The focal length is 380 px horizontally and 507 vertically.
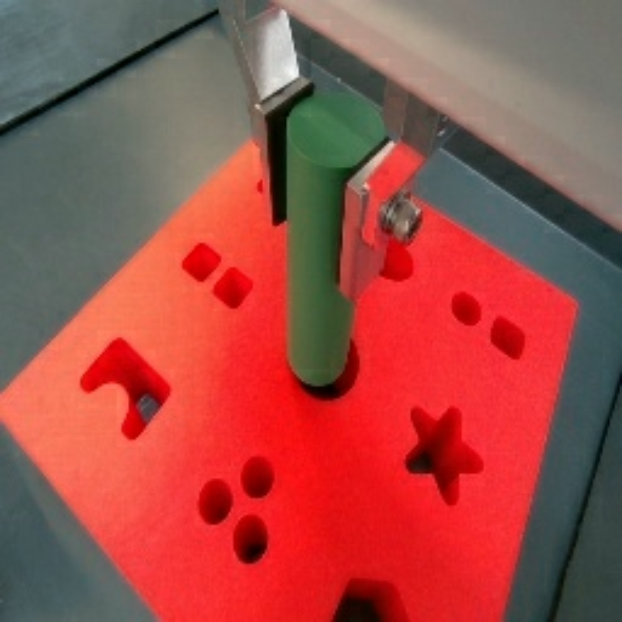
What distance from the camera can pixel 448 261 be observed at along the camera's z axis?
235 millimetres

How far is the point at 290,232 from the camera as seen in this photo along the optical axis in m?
0.139

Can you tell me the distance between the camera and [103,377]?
202mm

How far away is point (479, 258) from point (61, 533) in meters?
0.270

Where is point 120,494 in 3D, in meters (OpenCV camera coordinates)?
(-0.081, 0.061, 0.166)

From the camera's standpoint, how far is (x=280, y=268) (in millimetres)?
226

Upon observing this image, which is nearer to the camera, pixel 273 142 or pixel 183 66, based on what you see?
pixel 273 142

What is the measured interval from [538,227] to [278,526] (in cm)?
29.3

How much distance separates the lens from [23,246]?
28.9 centimetres

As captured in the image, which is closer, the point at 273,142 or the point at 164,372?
the point at 273,142

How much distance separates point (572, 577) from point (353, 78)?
0.362 meters

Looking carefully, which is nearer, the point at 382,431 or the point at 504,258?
the point at 382,431

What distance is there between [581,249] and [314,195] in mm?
301

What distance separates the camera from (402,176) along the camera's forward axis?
0.105 meters

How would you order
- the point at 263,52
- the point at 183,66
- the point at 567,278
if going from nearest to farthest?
the point at 263,52 → the point at 567,278 → the point at 183,66

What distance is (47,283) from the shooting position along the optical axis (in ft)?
0.902

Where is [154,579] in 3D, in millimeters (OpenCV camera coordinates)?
(-61, 82, 152)

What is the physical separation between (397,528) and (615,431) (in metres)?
0.169

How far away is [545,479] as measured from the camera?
0.745 ft

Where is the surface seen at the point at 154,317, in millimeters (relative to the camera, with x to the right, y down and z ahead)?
(-82, 3, 207)

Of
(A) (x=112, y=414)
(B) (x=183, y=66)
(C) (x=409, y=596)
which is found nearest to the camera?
(C) (x=409, y=596)

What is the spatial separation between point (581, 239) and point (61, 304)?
41.1 cm

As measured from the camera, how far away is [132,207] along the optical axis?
31.2 cm
